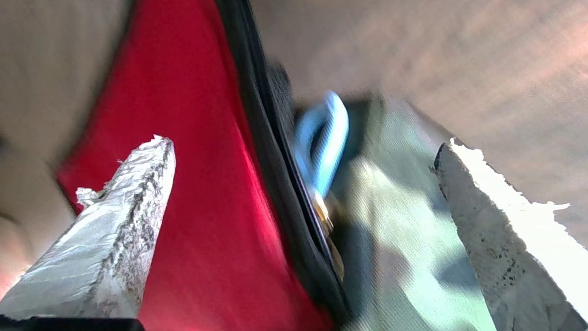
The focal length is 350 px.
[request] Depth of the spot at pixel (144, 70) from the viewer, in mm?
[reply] Along the camera's viewing axis, the spot at pixel (144, 70) is 222 millimeters out.
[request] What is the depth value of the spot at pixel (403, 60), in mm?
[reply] The distance between the lens and the spot at pixel (403, 60) is 192 millimeters.
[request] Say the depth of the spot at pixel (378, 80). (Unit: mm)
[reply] Along the camera's viewing axis, the spot at pixel (378, 80) is 205 millimeters out.
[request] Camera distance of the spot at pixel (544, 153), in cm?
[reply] The spot at pixel (544, 153) is at a depth of 23.2 centimeters.
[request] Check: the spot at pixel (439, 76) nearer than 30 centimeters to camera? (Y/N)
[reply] Y
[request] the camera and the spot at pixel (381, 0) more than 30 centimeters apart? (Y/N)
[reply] N
